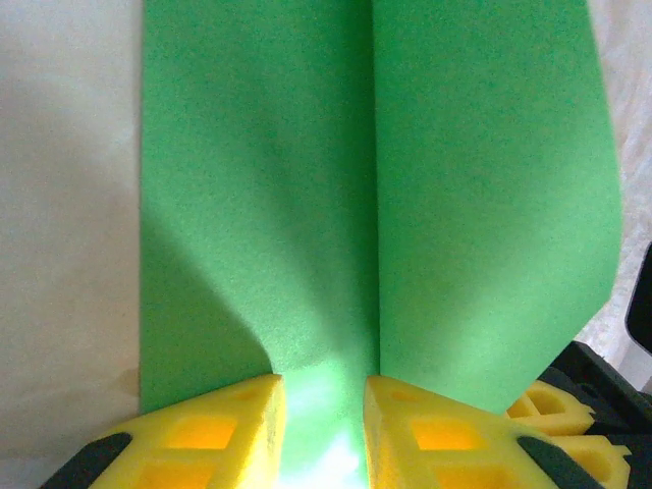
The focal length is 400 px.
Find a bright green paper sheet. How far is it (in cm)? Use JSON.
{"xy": [494, 211], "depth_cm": 7.5}
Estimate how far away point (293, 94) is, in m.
0.067
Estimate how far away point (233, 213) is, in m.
0.068
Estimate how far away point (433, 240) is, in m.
0.083
